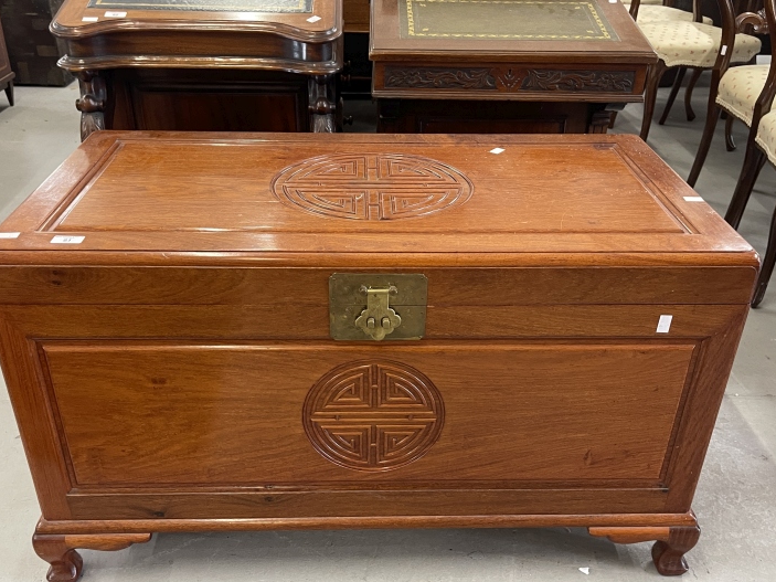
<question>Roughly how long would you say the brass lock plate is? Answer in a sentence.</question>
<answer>It's about 0.13 m long.</answer>
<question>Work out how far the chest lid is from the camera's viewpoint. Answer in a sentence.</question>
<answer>The chest lid sits about 1.66 m away.</answer>
